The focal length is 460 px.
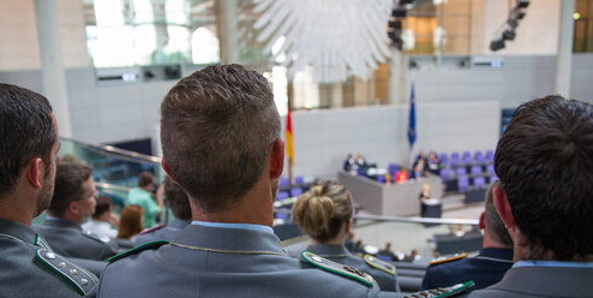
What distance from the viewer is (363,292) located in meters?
0.81

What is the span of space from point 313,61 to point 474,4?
6.51 metres

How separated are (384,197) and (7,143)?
9755mm

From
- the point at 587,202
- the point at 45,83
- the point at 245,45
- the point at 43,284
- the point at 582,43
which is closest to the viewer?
the point at 587,202

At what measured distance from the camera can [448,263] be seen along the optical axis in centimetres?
162

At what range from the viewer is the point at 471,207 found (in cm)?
1130

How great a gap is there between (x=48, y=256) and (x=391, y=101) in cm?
1397

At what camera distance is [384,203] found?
34.3ft

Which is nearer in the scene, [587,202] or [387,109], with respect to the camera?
[587,202]

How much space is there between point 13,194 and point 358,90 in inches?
572

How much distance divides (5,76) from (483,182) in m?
11.6

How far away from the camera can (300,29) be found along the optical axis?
517 inches

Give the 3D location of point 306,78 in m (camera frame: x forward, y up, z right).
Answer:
(14.58, 2.23, 0.33)

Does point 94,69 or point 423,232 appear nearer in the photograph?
point 423,232

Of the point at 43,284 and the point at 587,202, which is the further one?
the point at 43,284

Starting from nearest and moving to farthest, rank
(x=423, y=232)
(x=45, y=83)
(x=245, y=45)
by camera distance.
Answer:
(x=423, y=232) → (x=45, y=83) → (x=245, y=45)

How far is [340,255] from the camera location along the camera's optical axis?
2.19 metres

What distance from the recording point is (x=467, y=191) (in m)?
11.3

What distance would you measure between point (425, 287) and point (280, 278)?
100cm

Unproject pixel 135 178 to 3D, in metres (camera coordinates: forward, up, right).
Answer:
(6.18, -0.38, -2.12)

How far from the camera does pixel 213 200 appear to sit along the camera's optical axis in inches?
34.6

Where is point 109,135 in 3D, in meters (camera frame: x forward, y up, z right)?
(11.54, 0.34, -4.58)

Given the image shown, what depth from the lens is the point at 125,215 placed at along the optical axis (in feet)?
10.5
